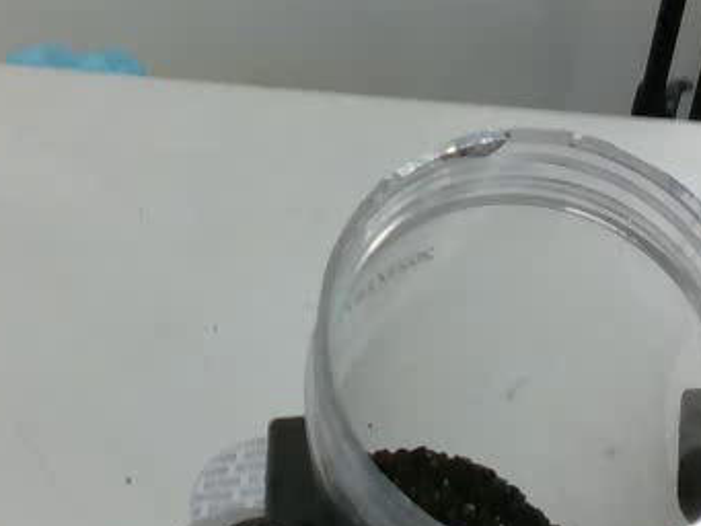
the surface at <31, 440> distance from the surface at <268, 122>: 31.0 cm.
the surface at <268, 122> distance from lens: 85.3 cm.
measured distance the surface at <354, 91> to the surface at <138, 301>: 63.5 cm.
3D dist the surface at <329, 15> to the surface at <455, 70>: 14.2 cm.
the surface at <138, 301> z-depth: 71.5 cm.
